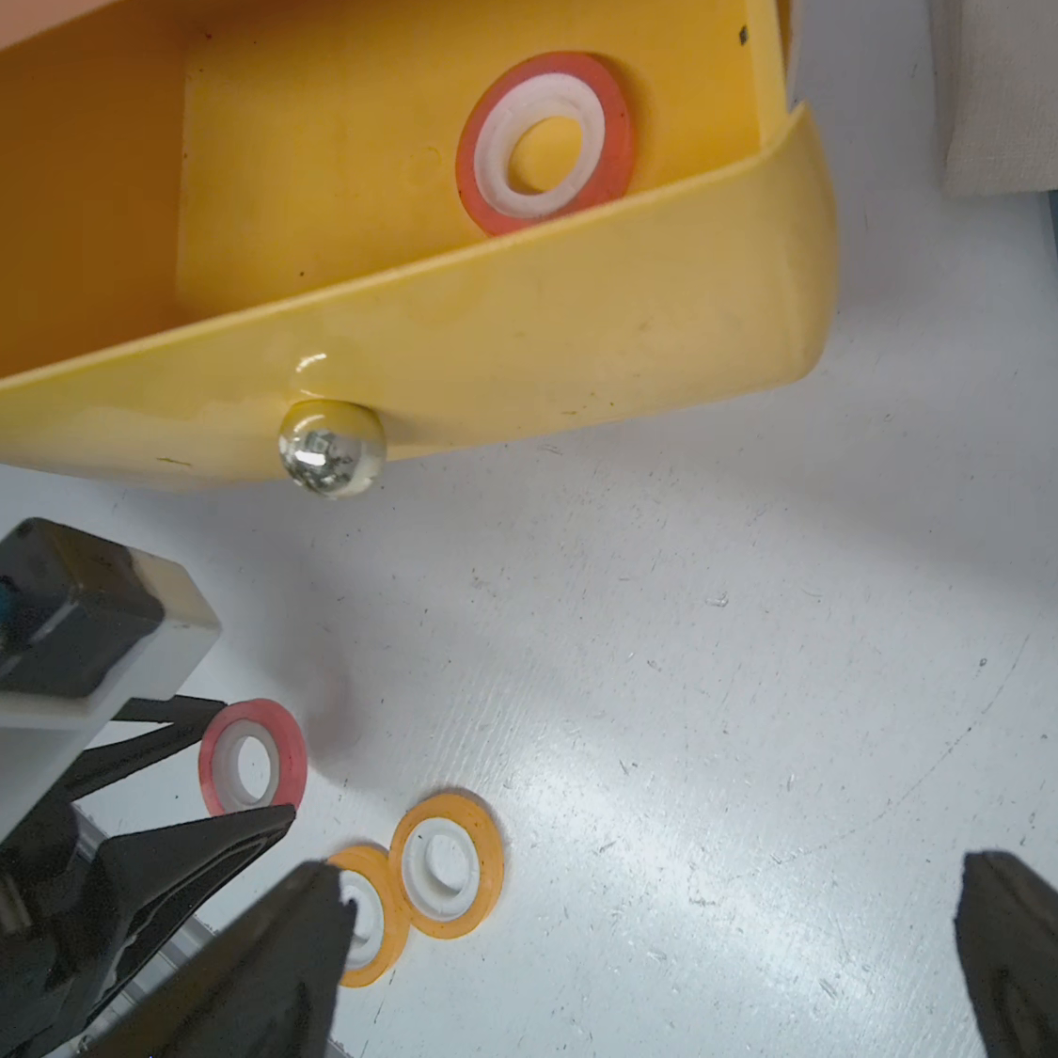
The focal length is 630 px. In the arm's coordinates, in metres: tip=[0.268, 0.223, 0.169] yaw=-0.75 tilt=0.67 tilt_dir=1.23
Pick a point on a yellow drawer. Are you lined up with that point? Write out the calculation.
Yellow drawer: at (542, 359)
Going straight down, the gripper lands at: (737, 717)
Offset right in the image ≈ -0.022 m
Offset up in the image ≈ 0.084 m
Image right, in the arm's axes = (cos(yaw), sin(yaw)) = (cos(-0.75), sin(-0.75)) = (0.732, -0.682)
Image up, in the arm's axes = (-sin(yaw), cos(yaw)) = (0.682, 0.732)
Move = offset right × image right + offset up × image up = -0.022 × (0.732, -0.682) + 0.084 × (0.682, 0.732) = (0.041, 0.076) m
New position = tip + move = (0.268, 0.223) + (0.041, 0.076) = (0.309, 0.299) m
Length of the move = √(0.041² + 0.076²) = 0.086 m
Lined up (within 0.02 m)? 0.086 ≥ 0.02, so no
